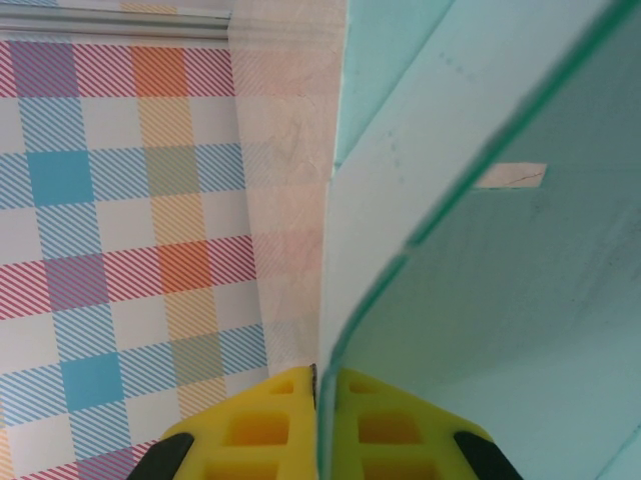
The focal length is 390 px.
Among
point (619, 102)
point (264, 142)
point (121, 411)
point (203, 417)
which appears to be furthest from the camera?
point (121, 411)

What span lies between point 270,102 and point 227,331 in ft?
1.476

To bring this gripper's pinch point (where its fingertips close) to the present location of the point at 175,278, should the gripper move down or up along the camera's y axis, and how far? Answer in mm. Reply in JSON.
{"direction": "down", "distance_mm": 32}

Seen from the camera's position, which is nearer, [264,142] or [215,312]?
[264,142]

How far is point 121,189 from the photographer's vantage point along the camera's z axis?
677mm

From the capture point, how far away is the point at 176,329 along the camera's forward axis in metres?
0.713

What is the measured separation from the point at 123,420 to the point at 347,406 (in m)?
0.763

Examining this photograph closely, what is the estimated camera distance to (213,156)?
0.726 m

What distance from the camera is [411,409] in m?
0.069

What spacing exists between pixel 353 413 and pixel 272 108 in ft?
1.449

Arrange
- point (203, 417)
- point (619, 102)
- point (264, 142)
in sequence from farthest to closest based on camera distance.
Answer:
point (264, 142)
point (619, 102)
point (203, 417)

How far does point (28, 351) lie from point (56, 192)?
264 mm

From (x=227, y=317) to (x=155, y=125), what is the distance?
0.372 metres

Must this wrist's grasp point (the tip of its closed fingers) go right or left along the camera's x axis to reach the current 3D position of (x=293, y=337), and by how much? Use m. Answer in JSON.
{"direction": "left", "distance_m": 0.030}

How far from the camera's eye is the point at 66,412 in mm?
656

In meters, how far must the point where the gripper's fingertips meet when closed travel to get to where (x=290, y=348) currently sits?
0.457

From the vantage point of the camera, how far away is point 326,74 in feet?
1.022

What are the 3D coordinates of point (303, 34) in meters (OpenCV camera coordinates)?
(-0.010, -0.182, 0.344)

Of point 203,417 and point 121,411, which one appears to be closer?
point 203,417

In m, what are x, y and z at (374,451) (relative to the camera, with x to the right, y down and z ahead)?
(0.009, 0.031, 0.058)

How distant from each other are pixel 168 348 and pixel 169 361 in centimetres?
2.4

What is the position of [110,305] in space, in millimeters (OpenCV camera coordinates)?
(-354, 111, 675)

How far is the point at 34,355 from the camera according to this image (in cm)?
63.7

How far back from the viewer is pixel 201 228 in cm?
72.3

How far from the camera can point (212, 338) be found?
73.6cm

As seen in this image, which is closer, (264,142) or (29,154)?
(264,142)

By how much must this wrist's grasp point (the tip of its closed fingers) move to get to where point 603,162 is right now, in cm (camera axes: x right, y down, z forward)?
(6.9, -5.4, 0.2)
